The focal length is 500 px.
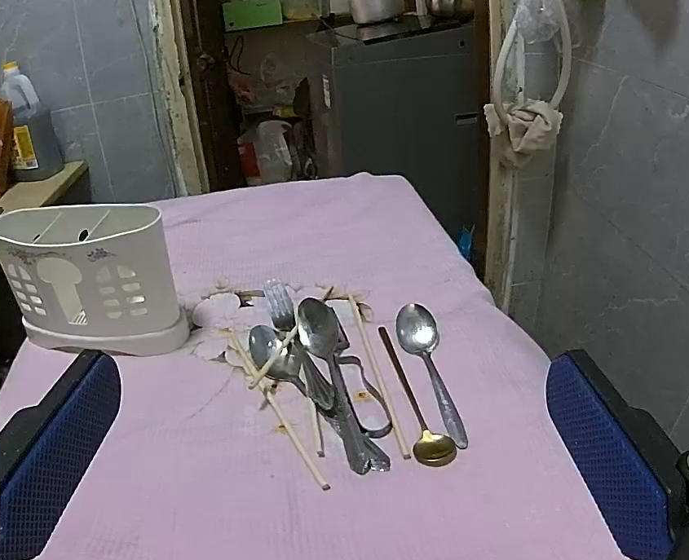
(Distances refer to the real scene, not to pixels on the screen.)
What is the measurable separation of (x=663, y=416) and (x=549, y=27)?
0.758m

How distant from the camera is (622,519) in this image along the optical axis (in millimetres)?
73

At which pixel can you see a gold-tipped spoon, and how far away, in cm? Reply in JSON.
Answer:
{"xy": [435, 449], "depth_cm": 32.8}

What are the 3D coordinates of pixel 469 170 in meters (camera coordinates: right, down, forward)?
(0.393, -0.335, 1.512)

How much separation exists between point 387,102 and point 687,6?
3.010ft

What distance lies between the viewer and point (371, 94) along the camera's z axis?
52.22 inches

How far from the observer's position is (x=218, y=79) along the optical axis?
169.8cm

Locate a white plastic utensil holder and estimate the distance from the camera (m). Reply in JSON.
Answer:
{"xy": [91, 283], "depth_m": 0.397}

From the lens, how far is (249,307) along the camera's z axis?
492 mm

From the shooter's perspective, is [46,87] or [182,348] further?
[46,87]

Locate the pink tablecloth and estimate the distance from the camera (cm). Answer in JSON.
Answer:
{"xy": [328, 542], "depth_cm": 27.9}

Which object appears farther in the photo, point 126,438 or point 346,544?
point 126,438

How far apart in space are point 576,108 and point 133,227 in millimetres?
900

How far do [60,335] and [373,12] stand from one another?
1.461 metres

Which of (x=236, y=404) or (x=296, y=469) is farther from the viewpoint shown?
(x=236, y=404)

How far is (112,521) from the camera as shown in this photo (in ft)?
0.943

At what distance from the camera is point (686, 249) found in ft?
2.211

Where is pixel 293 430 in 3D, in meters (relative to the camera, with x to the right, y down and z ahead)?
(-0.036, 0.112, 0.358)

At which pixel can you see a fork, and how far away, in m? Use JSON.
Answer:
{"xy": [283, 306], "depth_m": 0.493}

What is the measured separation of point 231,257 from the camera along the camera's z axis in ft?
1.913

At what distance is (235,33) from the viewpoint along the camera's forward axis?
1937 millimetres
